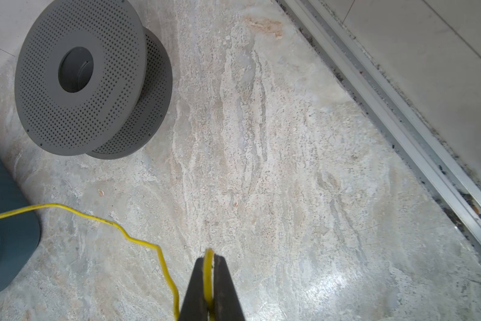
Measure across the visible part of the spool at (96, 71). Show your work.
True span ≈ 20.5 cm
Endpoints: (17, 64), (171, 79)
Span in pixels = √((171 - 17)² + (79 - 64)²) = 155 px
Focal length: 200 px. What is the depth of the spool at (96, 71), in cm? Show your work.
Distance = focal length · true span / span in pixels = 200 · 20.5 / 155 = 26.5 cm
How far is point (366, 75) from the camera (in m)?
0.255
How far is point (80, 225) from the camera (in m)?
0.310
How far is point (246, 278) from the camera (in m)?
0.244
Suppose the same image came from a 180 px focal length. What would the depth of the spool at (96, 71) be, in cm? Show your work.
Distance = focal length · true span / span in pixels = 180 · 20.5 / 155 = 23.8 cm
